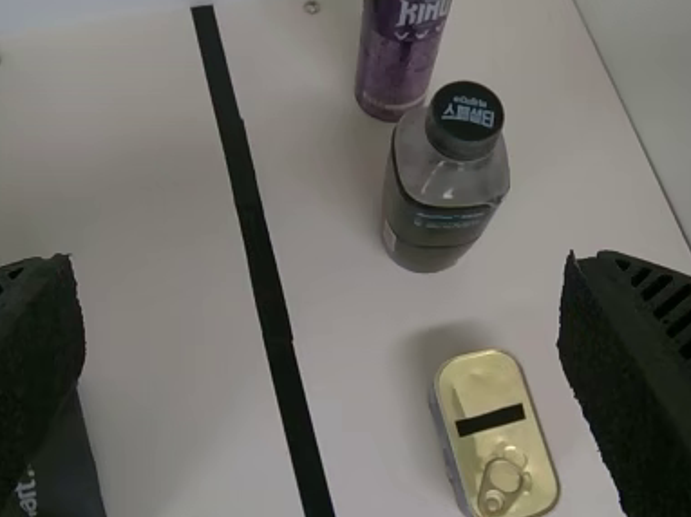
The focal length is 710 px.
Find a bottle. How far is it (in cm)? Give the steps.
Location: (445, 185)
Edge pixels: (386, 174), (509, 179)
Span in pixels = √((509 − 386)² + (179 − 174)²) = 123 px
Real span ≈ 7.0 cm
Depth = focal length × real span ÷ span in pixels = 710 × 7.0 ÷ 123 = 40.4 cm
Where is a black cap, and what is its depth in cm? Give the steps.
Location: (465, 112)
Edge pixels: (451, 158), (476, 84)
Span in pixels = √((476 − 451)² + (158 − 84)²) = 78 px
Real span ≈ 4.1 cm
Depth = focal length × real span ÷ span in pixels = 710 × 4.1 ÷ 78 = 37.3 cm
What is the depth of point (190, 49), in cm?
56.7
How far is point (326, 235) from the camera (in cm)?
51.2
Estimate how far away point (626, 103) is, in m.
0.576
